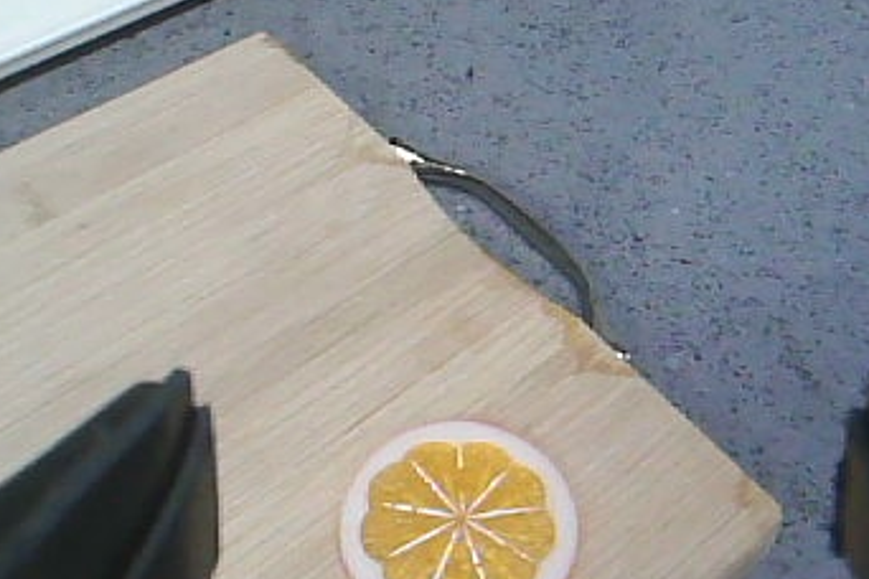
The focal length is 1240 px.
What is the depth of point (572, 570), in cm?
30.5
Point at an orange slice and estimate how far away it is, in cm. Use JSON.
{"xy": [458, 537], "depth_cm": 30.6}
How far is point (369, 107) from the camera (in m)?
0.434
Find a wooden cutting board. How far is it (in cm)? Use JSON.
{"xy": [214, 224], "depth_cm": 37.3}
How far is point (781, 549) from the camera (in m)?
0.329
